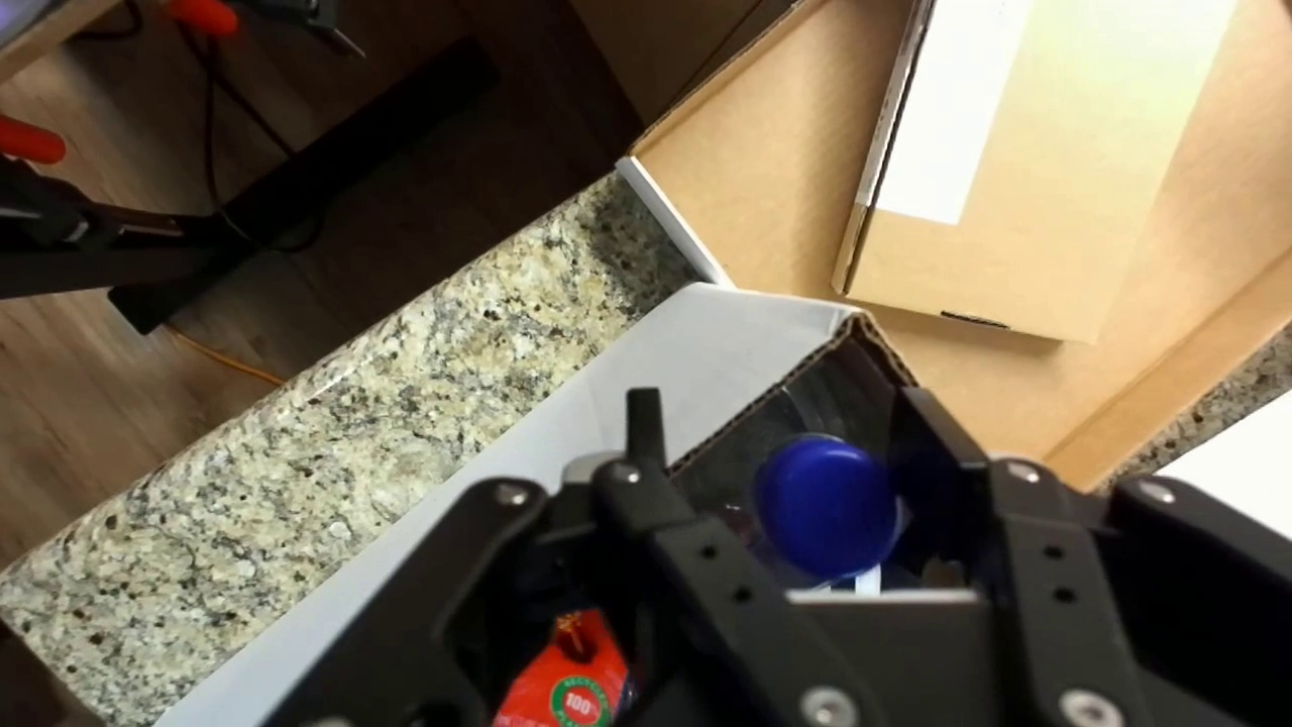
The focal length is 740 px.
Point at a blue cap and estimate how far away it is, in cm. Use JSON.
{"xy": [823, 493], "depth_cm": 16.1}
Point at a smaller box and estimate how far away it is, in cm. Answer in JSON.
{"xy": [1047, 87], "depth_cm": 39.2}
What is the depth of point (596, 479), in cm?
12.4
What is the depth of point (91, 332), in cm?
118.2
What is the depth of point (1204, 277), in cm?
47.7
